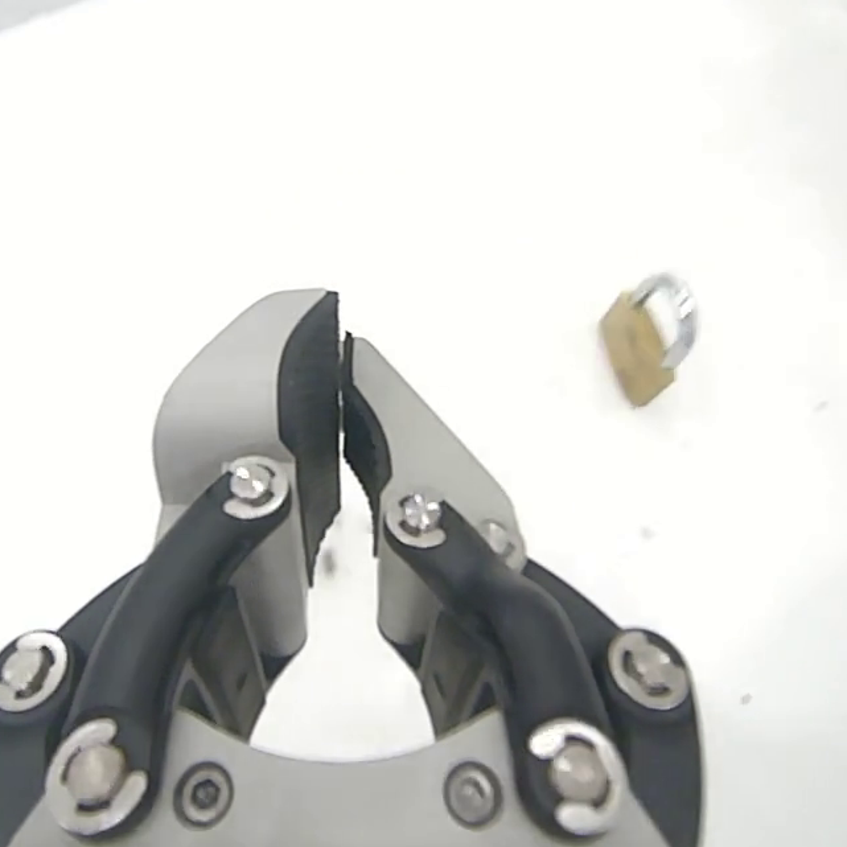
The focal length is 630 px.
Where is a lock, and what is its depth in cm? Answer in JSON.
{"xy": [653, 346], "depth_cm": 26.3}
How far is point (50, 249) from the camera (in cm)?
32.1
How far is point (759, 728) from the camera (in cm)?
23.3
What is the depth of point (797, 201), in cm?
33.7
